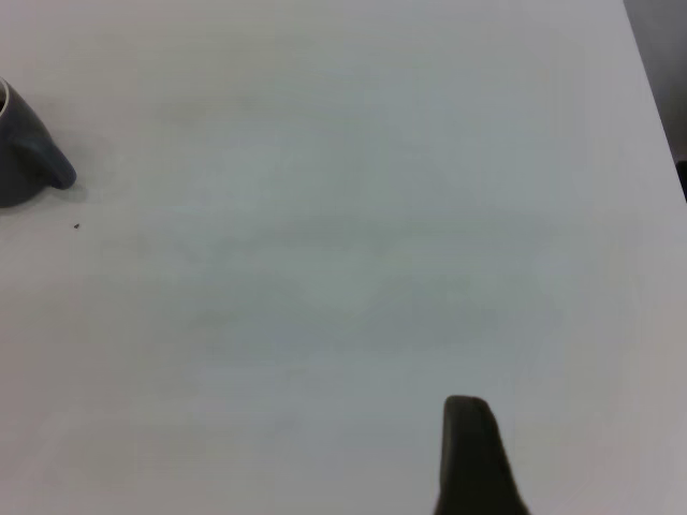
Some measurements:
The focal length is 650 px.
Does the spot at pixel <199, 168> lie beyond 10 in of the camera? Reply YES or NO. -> YES
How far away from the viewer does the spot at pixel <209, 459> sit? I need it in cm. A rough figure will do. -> 46 cm
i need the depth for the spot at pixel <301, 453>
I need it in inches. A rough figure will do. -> 18 in
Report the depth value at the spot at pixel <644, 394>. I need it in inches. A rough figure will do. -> 19 in
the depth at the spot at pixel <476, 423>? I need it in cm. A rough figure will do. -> 11 cm
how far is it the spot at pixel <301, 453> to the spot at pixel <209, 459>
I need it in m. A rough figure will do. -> 0.06 m
